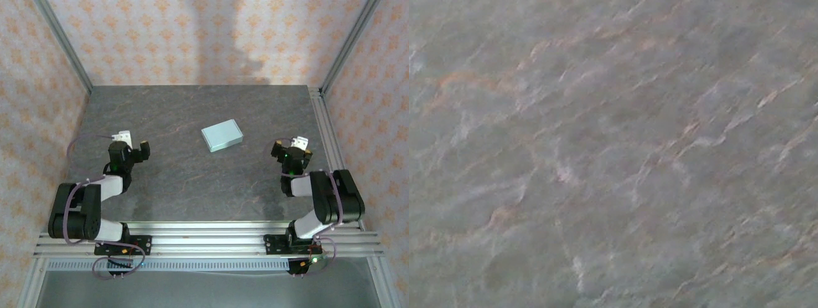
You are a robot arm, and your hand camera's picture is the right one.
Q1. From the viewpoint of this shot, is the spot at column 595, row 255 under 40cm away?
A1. Yes.

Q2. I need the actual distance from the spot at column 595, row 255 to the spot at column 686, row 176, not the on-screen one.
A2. 4.7cm.

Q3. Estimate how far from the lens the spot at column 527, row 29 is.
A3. 25.1cm.

